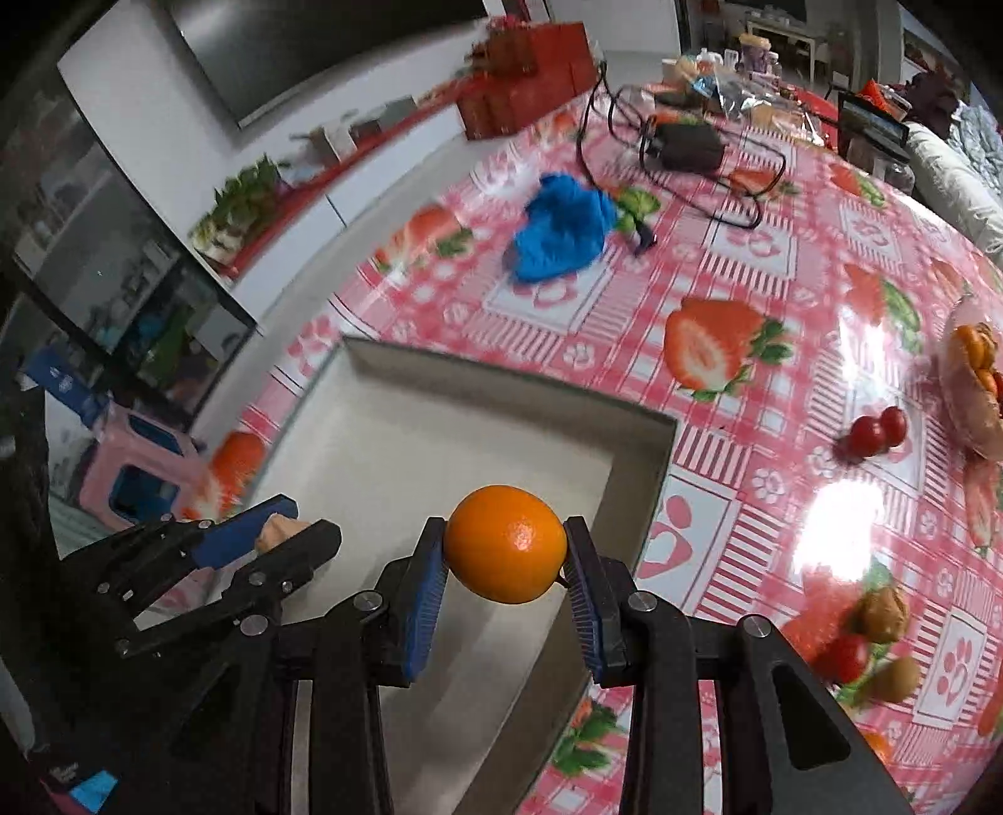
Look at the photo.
**Could you tell me the width of the orange at column 505, row 543?**
Close to 3.5 centimeters.

**Which of the pink strawberry tablecloth at column 721, row 283 and the orange at column 505, row 543 is at the greater distance from the camera?**
The more distant is the pink strawberry tablecloth.

